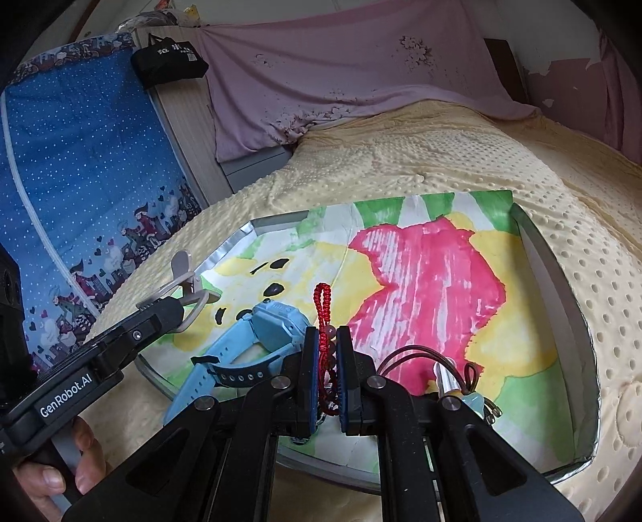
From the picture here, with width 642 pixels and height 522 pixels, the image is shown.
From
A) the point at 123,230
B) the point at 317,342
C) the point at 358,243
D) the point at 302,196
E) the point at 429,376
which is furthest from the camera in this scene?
the point at 123,230

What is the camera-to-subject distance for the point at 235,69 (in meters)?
1.081

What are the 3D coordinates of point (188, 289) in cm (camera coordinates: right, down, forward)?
(-9.6, 1.3, 15.8)

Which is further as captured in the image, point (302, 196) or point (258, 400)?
point (302, 196)

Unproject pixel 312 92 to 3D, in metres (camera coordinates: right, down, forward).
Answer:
(-0.055, -0.944, 1.062)

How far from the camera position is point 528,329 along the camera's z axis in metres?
0.121

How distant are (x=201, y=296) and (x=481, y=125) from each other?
2.888 feet

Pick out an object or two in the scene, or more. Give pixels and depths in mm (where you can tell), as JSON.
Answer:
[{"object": "red beaded bracelet", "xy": [323, 305]}, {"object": "pale pendant", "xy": [474, 403]}, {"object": "blue watch", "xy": [257, 333], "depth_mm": 169}, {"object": "blue patterned panel", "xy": [80, 169]}]

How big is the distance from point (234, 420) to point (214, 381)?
0.267 ft

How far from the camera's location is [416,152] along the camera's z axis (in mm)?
510

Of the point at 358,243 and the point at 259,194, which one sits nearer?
the point at 358,243

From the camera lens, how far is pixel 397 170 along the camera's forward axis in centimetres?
44.2

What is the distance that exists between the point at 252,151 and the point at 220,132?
0.988 feet

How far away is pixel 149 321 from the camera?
112 millimetres

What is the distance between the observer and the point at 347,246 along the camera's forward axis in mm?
266

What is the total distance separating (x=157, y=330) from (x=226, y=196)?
54.88 inches

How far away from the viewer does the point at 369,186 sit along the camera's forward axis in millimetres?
392

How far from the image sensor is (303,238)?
305mm
